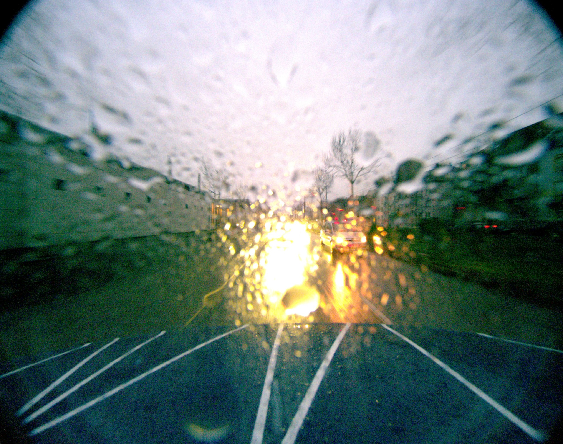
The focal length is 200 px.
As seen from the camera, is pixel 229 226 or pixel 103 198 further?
pixel 229 226

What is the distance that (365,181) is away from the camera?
14.8 m

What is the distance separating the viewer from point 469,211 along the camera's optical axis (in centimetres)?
2896

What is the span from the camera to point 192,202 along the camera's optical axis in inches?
1052

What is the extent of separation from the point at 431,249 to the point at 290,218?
9.05m

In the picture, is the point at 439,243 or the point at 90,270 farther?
the point at 439,243

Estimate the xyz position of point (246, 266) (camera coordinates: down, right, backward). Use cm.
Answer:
(165, -142, -781)

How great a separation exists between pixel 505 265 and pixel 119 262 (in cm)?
1330

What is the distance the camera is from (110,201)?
14.1 meters

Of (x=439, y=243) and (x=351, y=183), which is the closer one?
(x=439, y=243)

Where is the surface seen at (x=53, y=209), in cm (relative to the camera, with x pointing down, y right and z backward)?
(-81, -1235, -1067)

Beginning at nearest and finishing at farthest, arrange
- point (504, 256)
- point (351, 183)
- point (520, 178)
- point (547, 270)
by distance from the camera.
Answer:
point (547, 270) → point (504, 256) → point (351, 183) → point (520, 178)

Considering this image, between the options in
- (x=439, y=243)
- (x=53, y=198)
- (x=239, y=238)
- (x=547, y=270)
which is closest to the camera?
(x=547, y=270)

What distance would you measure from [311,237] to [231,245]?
369 inches

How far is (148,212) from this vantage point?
59.1 ft

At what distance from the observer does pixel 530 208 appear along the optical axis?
30.3m

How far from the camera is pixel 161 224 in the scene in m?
20.0

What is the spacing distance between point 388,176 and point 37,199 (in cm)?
3511

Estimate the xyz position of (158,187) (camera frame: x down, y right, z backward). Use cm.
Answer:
(-360, -1220, -1942)

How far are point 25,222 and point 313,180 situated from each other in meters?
24.8

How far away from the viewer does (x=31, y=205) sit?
9.69 meters

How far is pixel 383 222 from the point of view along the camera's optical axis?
7565 cm

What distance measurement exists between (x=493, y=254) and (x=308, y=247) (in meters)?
8.66
